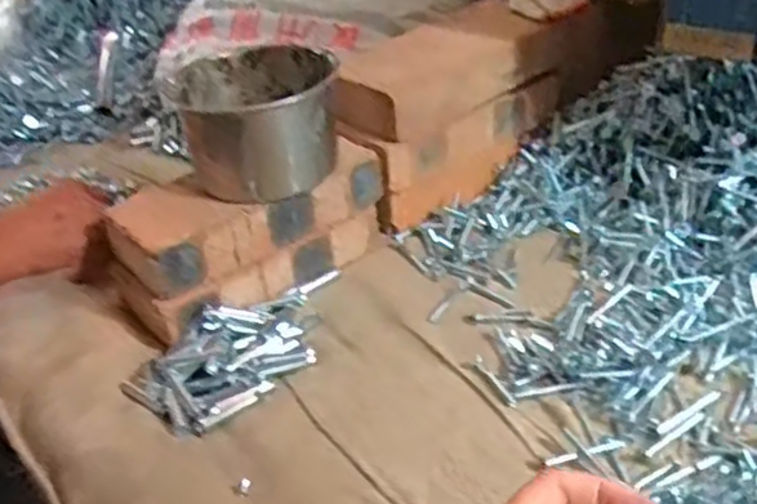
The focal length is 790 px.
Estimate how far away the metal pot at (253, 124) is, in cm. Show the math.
Edge pixels: (169, 95), (333, 95)
True size: about 14.5 cm
Size in pixels = 333 - 169 = 164 px
Distance = focal length * true size / size in pixels = 790 * 14.5 / 164 = 69.8 cm
